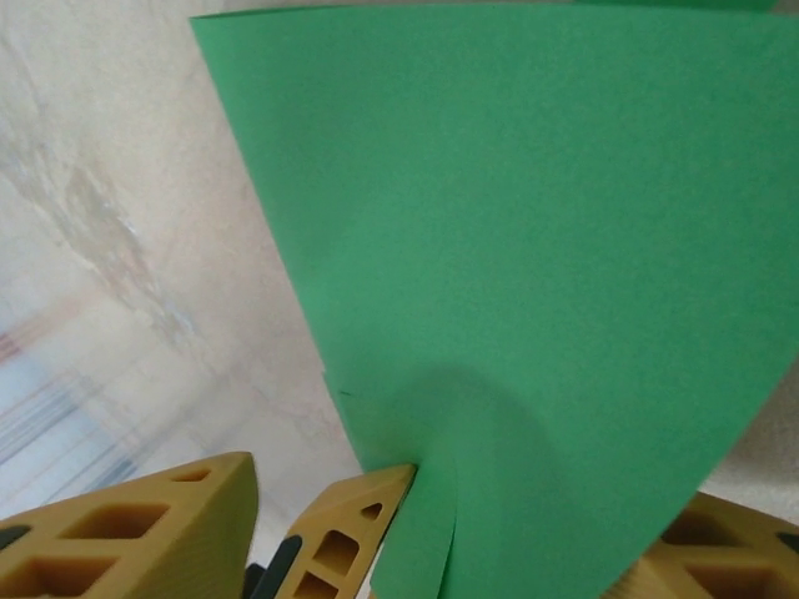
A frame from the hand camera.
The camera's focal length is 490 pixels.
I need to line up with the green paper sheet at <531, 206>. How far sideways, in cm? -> right 1.6 cm
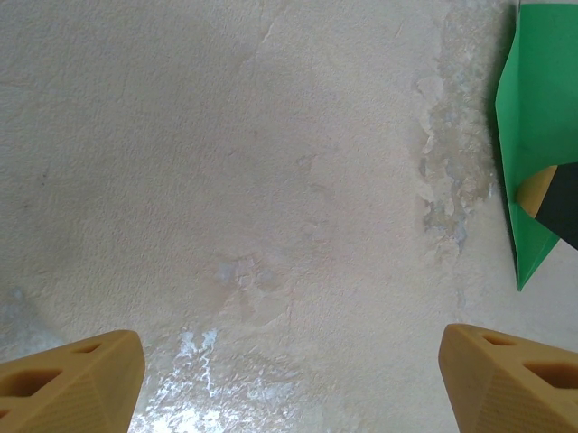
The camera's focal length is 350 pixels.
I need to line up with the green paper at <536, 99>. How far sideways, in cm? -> right 17.6 cm
